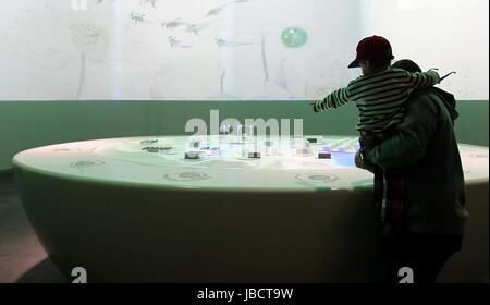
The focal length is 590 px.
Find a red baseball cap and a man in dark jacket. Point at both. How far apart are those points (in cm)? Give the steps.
Red baseball cap: at (372, 50), depth ≈ 308.3 cm
Man in dark jacket: at (424, 184), depth ≈ 312.2 cm
Offset across the image ≈ 76.0 cm
Depth offset = 312.2 - 308.3 = 3.9 cm
Total distance = sqrt(offset across the image^2 + depth offset^2) = sqrt(76.0^2 + 3.9^2) = 76.1 cm
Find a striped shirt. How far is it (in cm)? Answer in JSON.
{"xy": [379, 96], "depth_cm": 311.9}
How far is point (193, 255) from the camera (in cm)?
347.9
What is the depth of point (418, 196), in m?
3.13
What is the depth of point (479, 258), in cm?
374.7
